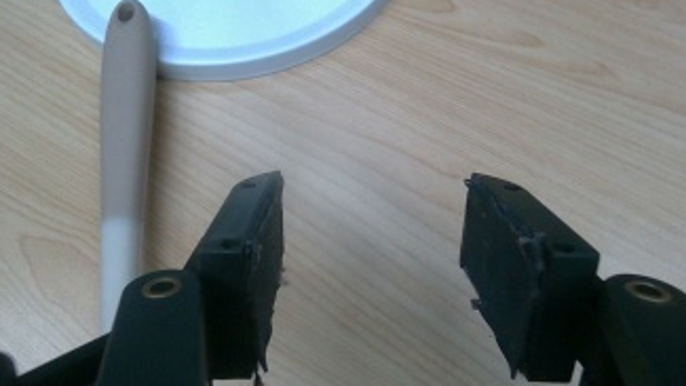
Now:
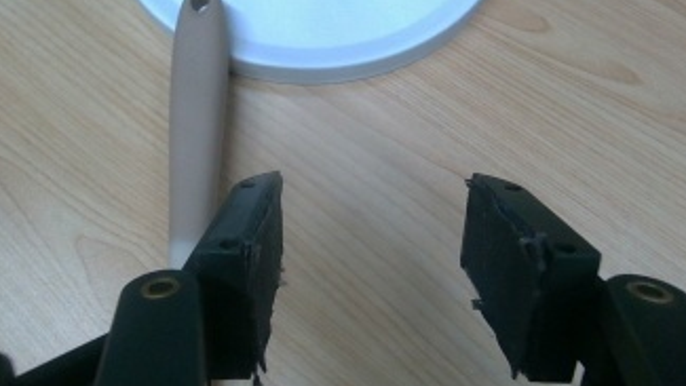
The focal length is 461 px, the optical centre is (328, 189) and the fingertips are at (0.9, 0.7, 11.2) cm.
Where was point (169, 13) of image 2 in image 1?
[101, 30]
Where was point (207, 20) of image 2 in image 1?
[134, 31]
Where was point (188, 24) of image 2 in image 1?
[116, 37]
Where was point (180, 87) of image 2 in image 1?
[109, 95]
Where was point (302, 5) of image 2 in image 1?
[223, 10]
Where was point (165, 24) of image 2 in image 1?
[100, 41]
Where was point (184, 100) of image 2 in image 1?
[114, 106]
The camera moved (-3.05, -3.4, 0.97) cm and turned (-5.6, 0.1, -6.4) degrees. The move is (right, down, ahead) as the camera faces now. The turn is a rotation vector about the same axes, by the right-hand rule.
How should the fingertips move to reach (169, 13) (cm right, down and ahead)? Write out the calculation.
In image 1: (101, 30)
Lens distortion: small
With the camera's turn undone = (101, 30) rotated by (5.6, -0.1, 6.4) degrees = (113, -48)
Shift in y = -48 - 13 = -61 px
Pixels from centre = -48 - 189 = -237 px
Depth = (focal length * move down - pixels from centre * move ahead) / shift = (461 * (-3.4) - (-237) * 0.97) / (-61) = (-1567.4 - (-229.89)) / (-61) = -1337.51 / (-61) = 21.9 cm
Right of the camera = (x - centre x) * depth / focal length = (169 - 328) * 21.9 / 461 = -7.6 cm
Down from the camera = (y - centre y) * depth / focal length = (13 - 189) * 21.9 / 461 = -8.4 cm
Offset = (right, down, depth) - fingertips = (-7.6, -8.4, 21.9) - (0.9, 0.7, 11.2) = (-8.5, -9.1, 10.7) cm
Between the fingers? no
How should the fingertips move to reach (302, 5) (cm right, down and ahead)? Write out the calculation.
In image 1: (223, 10)
Lens distortion: small
With the camera's turn undone = (223, 10) rotated by (5.6, -0.1, 6.4) degrees = (241, -55)
Shift in x = 241 - 302 = -61 px
Pixels from centre = 241 - 328 = -87 px
Depth = (focal length * move right - pixels from centre * move ahead) / shift = (461 * (-3.05) - (-87) * 0.97) / (-61) = (-1406.05 - (-84.39)) / (-61) = -1321.66 / (-61) = 21.7 cm
Right of the camera = (x - centre x) * depth / focal length = (302 - 328) * 21.7 / 461 = -1.2 cm
Down from the camera = (y - centre y) * depth / focal length = (5 - 189) * 21.7 / 461 = -8.7 cm
Offset = (right, down, depth) - fingertips = (-1.2, -8.7, 21.7) - (0.9, 0.7, 11.2) = (-2.1, -9.4, 10.5) cm
Between the fingers? no
